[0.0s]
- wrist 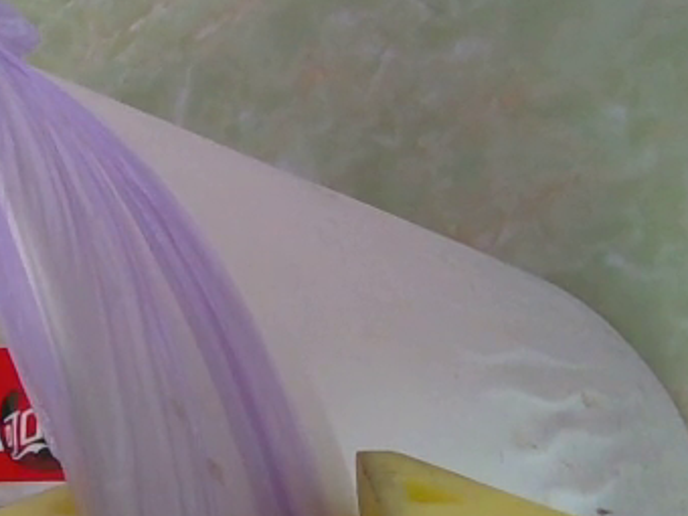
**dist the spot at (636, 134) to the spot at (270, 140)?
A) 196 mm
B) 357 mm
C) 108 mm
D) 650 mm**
A

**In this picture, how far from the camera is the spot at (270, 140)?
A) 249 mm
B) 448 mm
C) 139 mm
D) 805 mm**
B

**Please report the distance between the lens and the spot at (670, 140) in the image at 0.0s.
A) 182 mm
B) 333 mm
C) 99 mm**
B

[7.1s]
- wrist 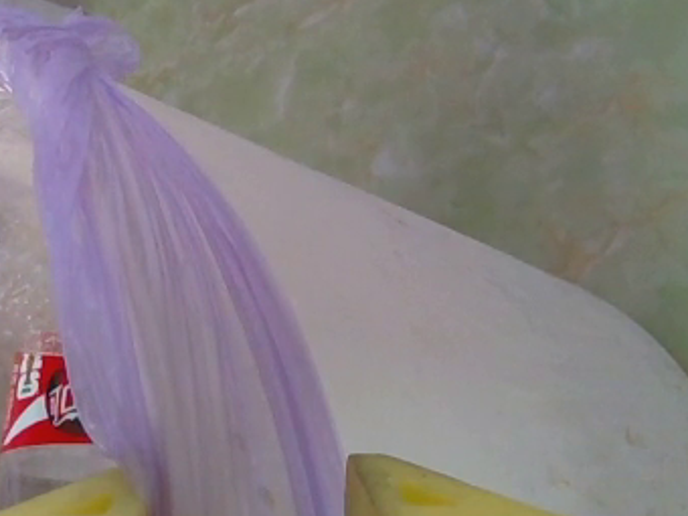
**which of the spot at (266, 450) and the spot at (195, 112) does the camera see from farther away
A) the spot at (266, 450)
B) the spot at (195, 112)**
B

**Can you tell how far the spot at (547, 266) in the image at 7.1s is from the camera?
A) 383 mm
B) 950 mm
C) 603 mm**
A

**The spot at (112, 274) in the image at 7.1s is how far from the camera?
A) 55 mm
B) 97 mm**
B

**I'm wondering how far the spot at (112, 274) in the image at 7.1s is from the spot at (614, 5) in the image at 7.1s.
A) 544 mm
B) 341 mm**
B

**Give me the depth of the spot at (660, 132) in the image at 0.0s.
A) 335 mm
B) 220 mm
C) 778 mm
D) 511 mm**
A

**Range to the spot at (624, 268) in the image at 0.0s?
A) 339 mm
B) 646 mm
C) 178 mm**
A

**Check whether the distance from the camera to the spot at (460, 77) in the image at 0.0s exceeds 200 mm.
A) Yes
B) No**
A

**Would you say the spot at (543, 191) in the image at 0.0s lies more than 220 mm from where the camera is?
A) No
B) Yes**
B

